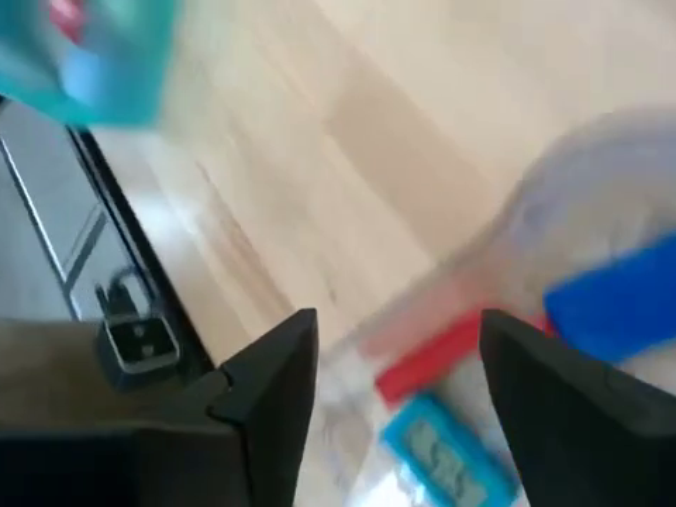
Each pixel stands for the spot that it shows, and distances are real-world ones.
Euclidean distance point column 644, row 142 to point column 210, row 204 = 27 centimeters
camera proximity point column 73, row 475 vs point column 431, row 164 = point column 73, row 475
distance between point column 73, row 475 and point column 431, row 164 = 22 centimeters
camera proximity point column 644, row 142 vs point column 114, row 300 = point column 644, row 142
